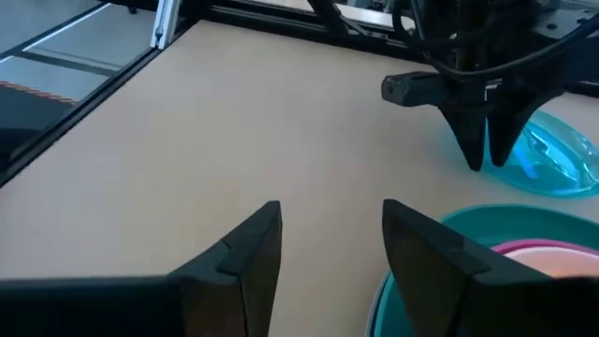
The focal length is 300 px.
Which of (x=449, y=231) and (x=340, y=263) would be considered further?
(x=340, y=263)

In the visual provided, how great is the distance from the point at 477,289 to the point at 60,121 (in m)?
0.353

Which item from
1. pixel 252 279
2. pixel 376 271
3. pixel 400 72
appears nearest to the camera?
pixel 252 279

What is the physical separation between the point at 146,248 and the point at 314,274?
118 mm

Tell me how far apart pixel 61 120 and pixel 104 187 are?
104 mm

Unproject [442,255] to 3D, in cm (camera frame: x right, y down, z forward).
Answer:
(3.2, 1.9, 6.8)

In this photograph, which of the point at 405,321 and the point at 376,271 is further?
the point at 376,271

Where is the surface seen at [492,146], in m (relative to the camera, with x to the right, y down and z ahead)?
(0.187, -0.023, 0.291)

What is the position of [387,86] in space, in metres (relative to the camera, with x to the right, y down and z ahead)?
(0.076, -0.073, 0.264)

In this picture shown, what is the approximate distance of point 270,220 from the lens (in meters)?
0.087

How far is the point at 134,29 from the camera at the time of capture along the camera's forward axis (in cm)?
240.8

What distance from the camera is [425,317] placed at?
7.6 centimetres

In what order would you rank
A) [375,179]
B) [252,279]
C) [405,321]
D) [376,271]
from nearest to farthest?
[252,279], [405,321], [376,271], [375,179]

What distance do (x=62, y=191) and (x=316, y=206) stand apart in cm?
20.0

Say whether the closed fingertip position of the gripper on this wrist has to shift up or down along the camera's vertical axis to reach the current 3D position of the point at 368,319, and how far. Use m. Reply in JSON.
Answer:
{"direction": "down", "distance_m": 0.068}

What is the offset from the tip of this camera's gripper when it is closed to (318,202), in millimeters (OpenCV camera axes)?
(6, 9, 145)

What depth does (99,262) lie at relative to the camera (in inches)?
7.84

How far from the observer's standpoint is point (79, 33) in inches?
90.14

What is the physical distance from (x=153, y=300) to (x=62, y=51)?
8.966 ft

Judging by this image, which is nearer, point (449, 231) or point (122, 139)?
point (449, 231)

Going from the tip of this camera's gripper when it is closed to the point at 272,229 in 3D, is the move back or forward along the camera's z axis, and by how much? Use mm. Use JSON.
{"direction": "back", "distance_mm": 23}

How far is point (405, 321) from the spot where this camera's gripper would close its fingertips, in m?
0.093

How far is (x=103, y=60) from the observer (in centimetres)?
204.3

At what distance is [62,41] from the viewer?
217.2 cm

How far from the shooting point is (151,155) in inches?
10.67

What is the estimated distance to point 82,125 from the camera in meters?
0.289

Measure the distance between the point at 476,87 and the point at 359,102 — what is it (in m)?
0.148
